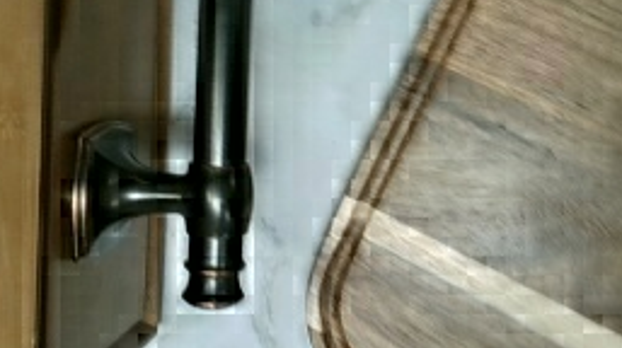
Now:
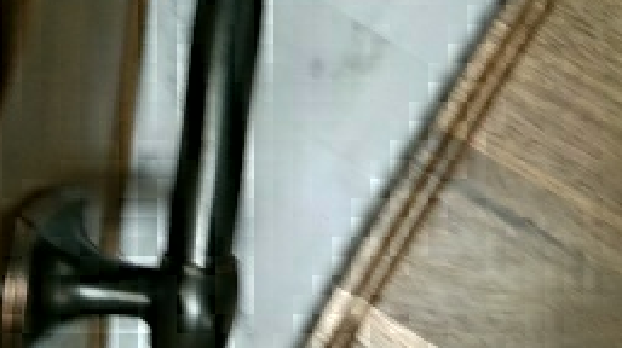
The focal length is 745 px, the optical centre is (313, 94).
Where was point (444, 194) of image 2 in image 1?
[427, 110]
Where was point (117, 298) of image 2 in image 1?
[157, 197]
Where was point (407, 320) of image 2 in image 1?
[405, 217]
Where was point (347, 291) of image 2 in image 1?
[353, 198]
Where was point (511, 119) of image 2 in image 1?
[478, 41]
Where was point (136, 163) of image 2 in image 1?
[174, 108]
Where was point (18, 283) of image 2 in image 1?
[81, 185]
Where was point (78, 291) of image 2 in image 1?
[127, 194]
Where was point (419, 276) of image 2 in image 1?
[412, 180]
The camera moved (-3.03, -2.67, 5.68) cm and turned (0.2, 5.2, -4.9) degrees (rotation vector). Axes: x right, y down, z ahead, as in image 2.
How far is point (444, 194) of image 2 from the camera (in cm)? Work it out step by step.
In image 1: (427, 110)
Lens distortion: small
Corrected for the turn = (427, 110) rotated by (-0.2, -5.2, 4.9) degrees = (357, 119)
Parallax in x = 357 - 444 = -87 px
Pixels from centre = 357 - 313 = 44 px
Depth = (focal length * move right - pixels from centre * move ahead) / parallax = (745 * (-3.03) - 44 * 5.68) / (-87) = (-2257.35 - 249.92) / (-87) = -2507.27 / (-87) = 28.8 cm
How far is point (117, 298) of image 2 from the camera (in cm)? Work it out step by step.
In image 1: (157, 197)
Lens distortion: small
Corrected for the turn = (157, 197) rotated by (-0.2, -5.2, 4.9) degrees = (76, 185)
Parallax in y = 185 - 298 = -113 px
Pixels from centre = 185 - 94 = 91 px
Depth = (focal length * move down - pixels from centre * move ahead) / parallax = (745 * (-2.67) - 91 * 5.68) / (-113) = (-1989.15 - 516.88) / (-113) = -2506.03 / (-113) = 22.2 cm
